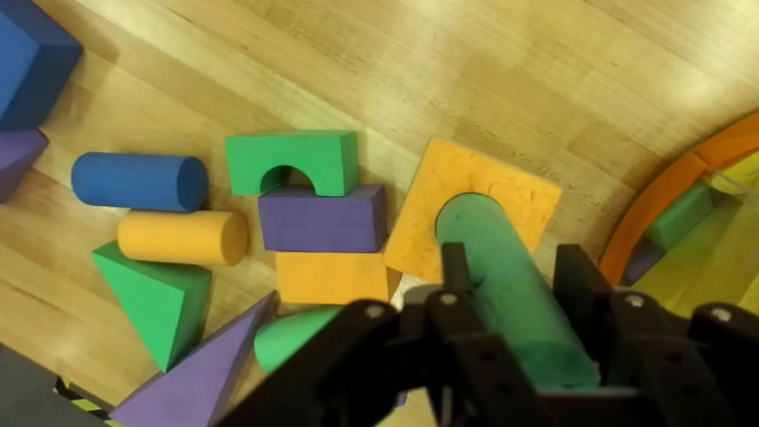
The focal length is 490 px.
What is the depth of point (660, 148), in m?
0.306
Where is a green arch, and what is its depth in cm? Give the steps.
Location: (286, 158)
Edges: (227, 163), (358, 163)
Size in pixels = 358 - 227 = 131 px
Actual size ≈ 8.0 cm
Distance = focal length × actual size / size in pixels = 490 × 8.0 / 131 = 29.9 cm
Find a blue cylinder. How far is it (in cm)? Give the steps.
Location: (136, 180)
Edges: (138, 210), (141, 154)
Size in pixels = √((141 - 138)² + (210 - 154)²) = 56 px
Actual size ≈ 3.7 cm
Distance = focal length × actual size / size in pixels = 490 × 3.7 / 56 = 32.4 cm
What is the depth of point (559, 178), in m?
0.319
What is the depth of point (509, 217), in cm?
25.8
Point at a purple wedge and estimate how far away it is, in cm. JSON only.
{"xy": [193, 384], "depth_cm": 35.6}
